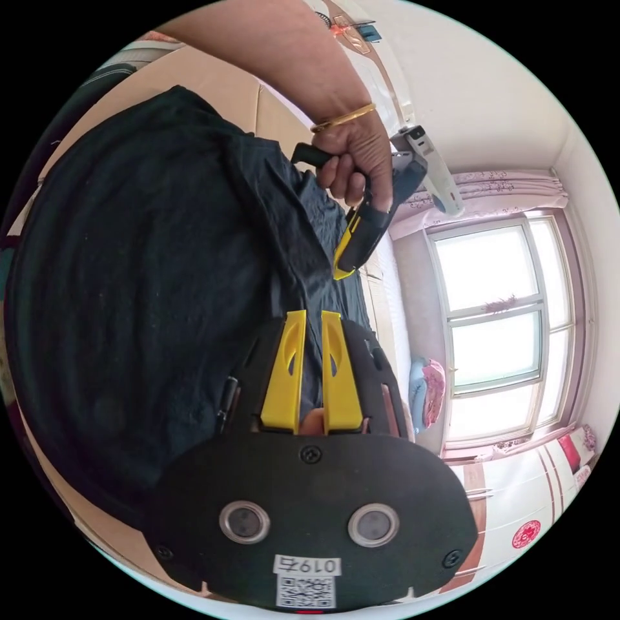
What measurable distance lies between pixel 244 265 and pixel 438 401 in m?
2.533

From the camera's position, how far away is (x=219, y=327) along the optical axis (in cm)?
19.7

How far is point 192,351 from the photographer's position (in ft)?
0.552

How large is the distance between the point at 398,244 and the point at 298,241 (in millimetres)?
2607

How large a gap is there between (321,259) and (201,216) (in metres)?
0.284

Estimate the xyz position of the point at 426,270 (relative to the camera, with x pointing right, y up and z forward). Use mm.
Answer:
(1681, 657, 2294)

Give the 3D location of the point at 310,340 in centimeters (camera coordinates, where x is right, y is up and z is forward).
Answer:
(0.0, -4.5, 32.5)

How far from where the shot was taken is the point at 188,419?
0.147m

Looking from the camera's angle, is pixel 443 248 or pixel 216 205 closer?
pixel 216 205

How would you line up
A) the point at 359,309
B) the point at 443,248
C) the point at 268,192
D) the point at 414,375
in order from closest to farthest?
the point at 268,192, the point at 359,309, the point at 414,375, the point at 443,248

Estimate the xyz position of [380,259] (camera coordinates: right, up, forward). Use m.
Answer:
(0.553, 0.445, 1.359)

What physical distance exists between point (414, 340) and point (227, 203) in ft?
9.190

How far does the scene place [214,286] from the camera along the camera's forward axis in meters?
0.200

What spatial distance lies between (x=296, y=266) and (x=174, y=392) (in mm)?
271

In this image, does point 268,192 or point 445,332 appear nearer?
point 268,192

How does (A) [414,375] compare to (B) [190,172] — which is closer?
(B) [190,172]

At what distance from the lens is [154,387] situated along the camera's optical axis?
0.126 metres

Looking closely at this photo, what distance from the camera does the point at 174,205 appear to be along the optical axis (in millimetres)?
155

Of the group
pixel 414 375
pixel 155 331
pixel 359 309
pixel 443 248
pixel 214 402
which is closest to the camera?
pixel 155 331

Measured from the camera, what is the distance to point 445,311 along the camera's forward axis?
2.255m

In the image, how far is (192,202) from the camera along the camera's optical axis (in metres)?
0.176

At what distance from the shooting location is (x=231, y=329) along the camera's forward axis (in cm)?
20.9

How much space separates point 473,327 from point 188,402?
11.138ft
